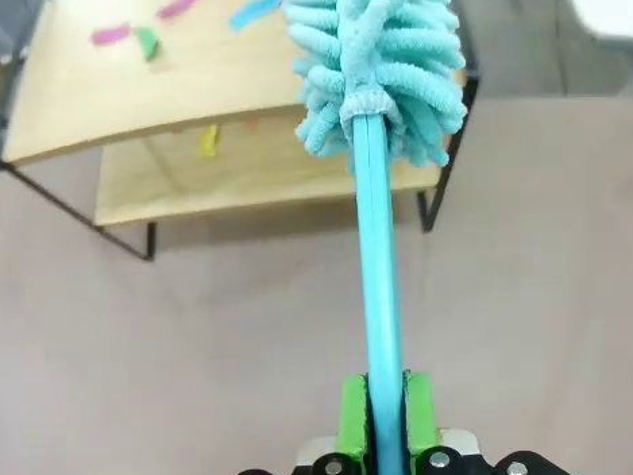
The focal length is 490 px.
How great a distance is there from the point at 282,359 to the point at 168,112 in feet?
1.247

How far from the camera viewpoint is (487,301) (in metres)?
0.621

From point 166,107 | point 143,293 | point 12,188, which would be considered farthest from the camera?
point 12,188

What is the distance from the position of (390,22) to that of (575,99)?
0.705m

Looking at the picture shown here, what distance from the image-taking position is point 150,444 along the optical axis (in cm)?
61.4

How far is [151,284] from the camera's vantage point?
2.240 feet

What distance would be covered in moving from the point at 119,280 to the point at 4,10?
2636mm

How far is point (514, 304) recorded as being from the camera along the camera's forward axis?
61.6 cm

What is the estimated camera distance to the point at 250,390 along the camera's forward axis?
0.623m

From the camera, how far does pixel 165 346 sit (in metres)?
0.654

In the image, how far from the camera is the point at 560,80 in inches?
65.93

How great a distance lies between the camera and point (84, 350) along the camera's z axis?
26.18 inches

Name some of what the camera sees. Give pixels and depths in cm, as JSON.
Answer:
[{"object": "thin turquoise plastic duster handle", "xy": [377, 267], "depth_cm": 13.1}]

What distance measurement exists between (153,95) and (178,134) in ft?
0.654

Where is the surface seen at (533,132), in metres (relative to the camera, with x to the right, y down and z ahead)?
(0.327, -0.163, 0.684)

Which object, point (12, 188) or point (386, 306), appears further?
point (12, 188)

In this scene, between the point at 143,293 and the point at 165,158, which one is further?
the point at 143,293

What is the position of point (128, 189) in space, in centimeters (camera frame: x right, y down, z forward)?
(-22.1, -5.8, 54.8)
